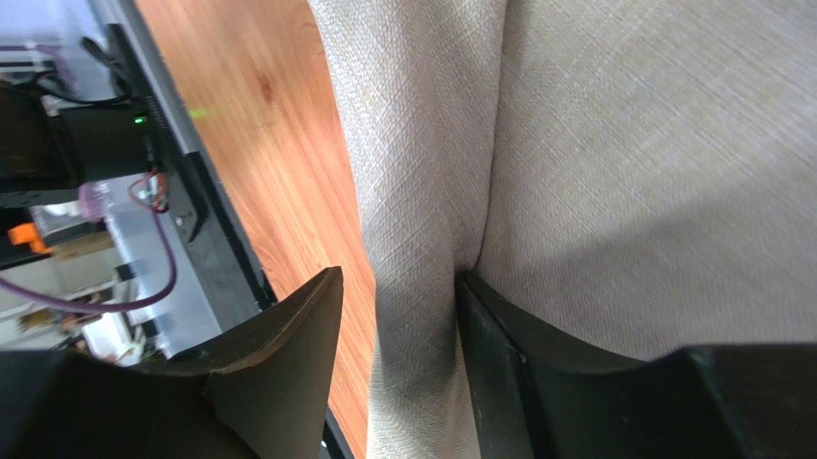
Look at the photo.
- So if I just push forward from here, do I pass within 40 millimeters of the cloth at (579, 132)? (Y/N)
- N
